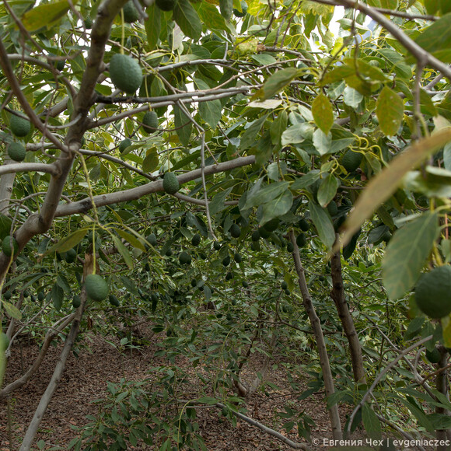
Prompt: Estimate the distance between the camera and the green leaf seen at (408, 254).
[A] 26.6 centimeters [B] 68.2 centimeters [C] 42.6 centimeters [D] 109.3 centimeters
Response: [B] 68.2 centimeters

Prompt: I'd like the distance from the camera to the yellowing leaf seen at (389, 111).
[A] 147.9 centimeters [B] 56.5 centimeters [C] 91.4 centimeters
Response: [C] 91.4 centimeters

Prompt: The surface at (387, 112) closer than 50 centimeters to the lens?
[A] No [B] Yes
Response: [A] No

